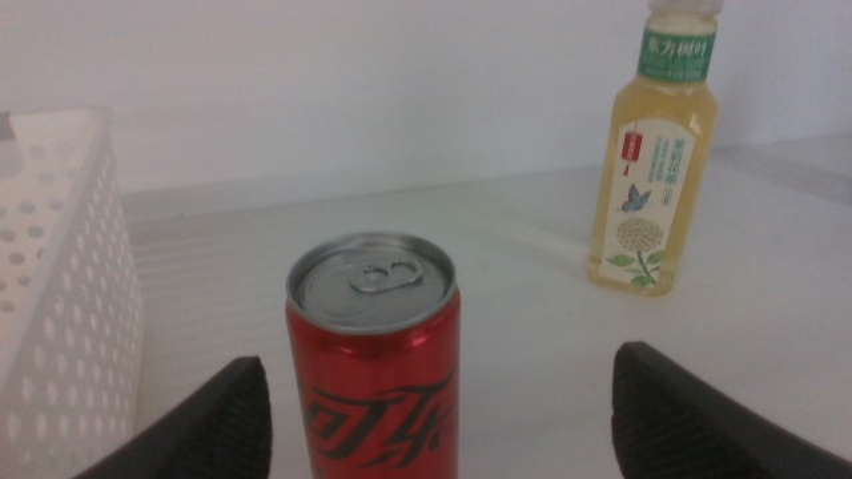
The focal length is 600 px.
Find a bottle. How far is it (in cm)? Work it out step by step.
Position in the image: (663, 108)
Opposite edges: (610, 133), (705, 152)
Size in the image = sqrt((705 - 610)**2 + (152 - 133)**2) = 97 px
Actual size ~ 5.7 cm
Depth = focal length * actual size / size in the image = 600 * 5.7 / 97 = 35.3 cm
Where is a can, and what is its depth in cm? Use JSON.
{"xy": [374, 300], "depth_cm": 17.9}
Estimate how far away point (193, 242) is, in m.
0.490
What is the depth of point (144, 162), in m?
0.507
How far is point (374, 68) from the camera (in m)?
0.513
